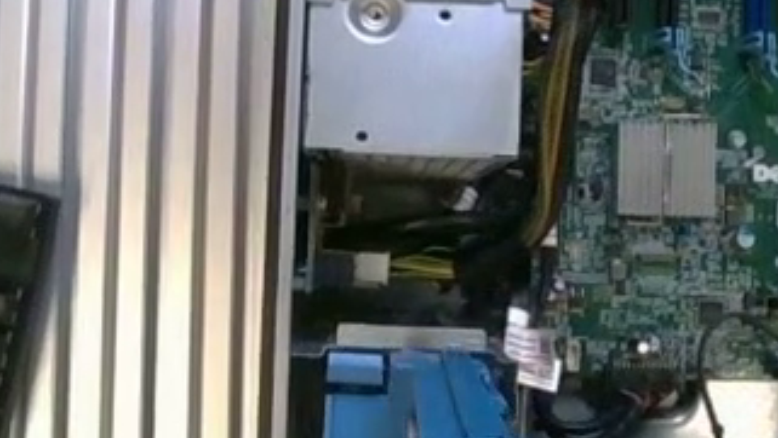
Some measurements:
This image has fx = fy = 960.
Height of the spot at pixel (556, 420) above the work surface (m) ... 0.040
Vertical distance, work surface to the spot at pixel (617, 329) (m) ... 0.032
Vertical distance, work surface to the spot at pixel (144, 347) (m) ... 0.000
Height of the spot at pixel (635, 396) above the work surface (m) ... 0.039
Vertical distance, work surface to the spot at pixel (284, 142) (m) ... 0.176
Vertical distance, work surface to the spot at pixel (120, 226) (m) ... 0.000
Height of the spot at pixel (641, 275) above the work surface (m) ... 0.032
